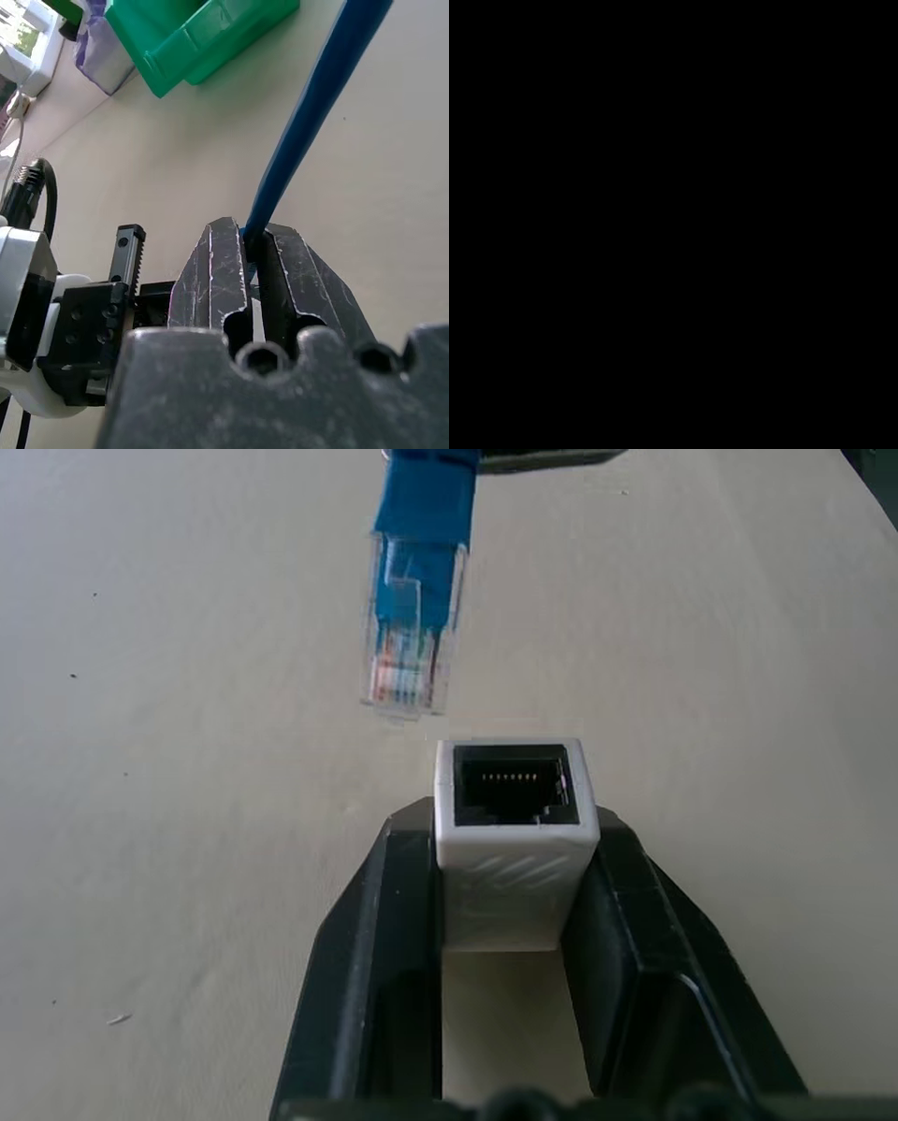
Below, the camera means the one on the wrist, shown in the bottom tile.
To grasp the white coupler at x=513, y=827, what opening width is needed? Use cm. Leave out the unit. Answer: 2.0
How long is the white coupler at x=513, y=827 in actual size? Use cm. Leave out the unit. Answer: 3.2
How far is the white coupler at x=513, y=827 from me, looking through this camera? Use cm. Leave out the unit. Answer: 7.0
